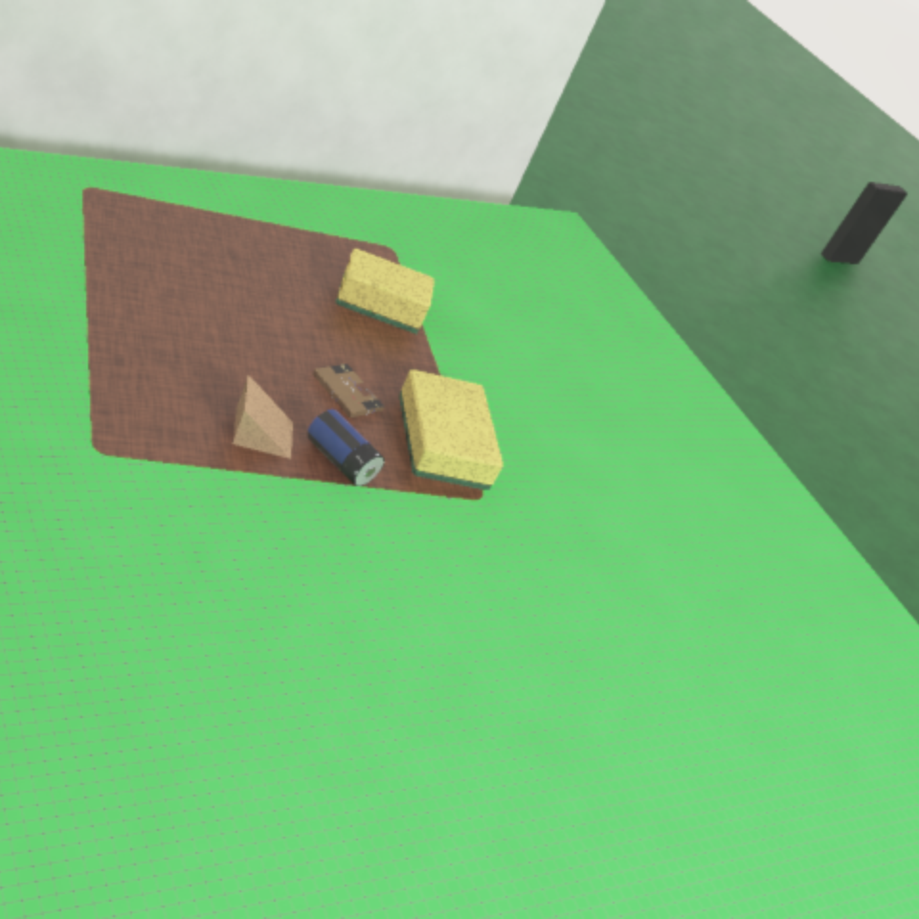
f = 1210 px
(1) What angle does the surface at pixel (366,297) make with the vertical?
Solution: ~0°
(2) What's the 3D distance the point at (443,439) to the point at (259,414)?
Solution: ~6 in
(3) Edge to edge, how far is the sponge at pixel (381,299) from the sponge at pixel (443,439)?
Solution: ~4 in
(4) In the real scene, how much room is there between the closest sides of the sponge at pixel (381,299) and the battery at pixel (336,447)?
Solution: ~8 in
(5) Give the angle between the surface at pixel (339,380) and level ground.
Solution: ~1°
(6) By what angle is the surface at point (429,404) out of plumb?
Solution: ~89°
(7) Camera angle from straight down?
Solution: ~55°
